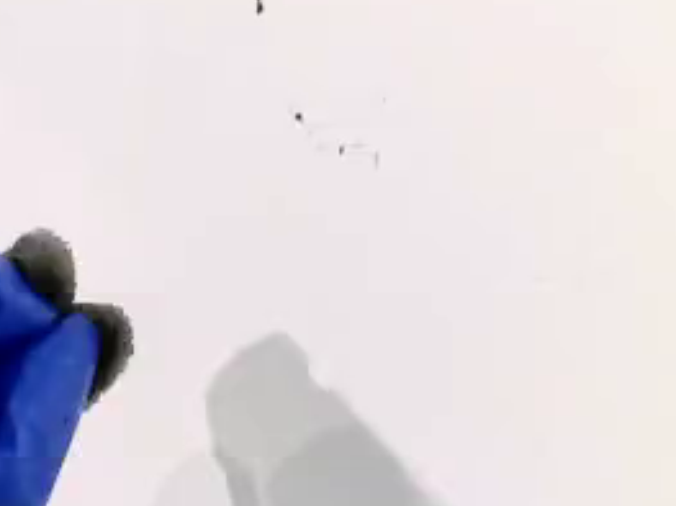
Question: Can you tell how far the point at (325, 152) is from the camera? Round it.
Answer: 15 centimetres

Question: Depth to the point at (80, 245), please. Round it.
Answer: 18 centimetres

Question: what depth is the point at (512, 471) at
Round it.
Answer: 12 centimetres

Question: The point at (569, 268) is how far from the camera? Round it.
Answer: 12 centimetres

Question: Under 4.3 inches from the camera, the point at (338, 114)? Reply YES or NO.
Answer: NO

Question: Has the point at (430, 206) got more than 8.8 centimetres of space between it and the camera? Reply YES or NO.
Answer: YES

